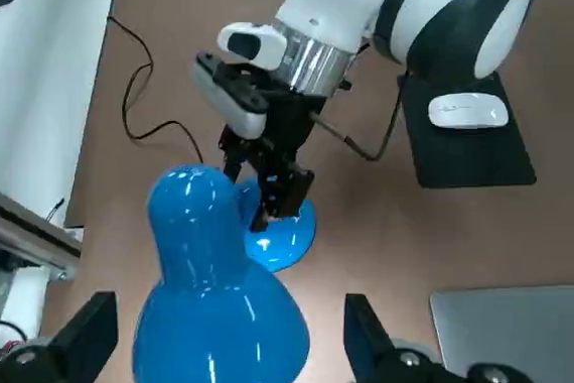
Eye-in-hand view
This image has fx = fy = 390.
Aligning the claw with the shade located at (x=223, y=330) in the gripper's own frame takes 0.9 cm left and 4.2 cm down.
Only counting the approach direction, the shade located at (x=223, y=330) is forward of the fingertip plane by 5.2 cm.
